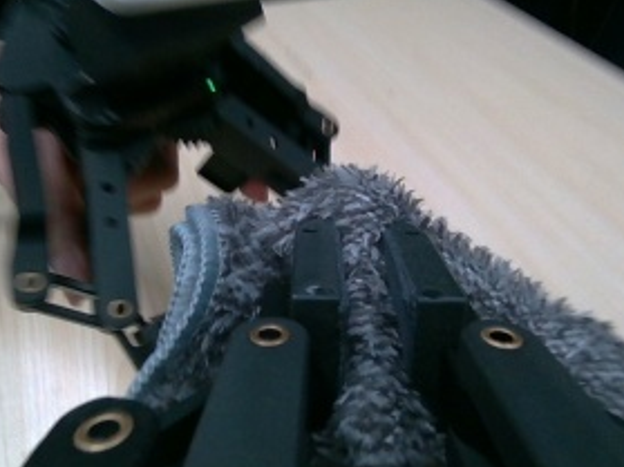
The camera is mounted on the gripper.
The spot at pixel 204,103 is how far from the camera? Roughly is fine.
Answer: 16 cm
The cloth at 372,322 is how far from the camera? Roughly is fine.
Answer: 9 cm
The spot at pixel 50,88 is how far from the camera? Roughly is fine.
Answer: 13 cm
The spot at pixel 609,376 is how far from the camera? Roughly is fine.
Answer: 9 cm
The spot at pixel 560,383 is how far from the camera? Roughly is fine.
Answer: 6 cm
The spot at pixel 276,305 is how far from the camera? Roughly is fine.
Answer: 8 cm
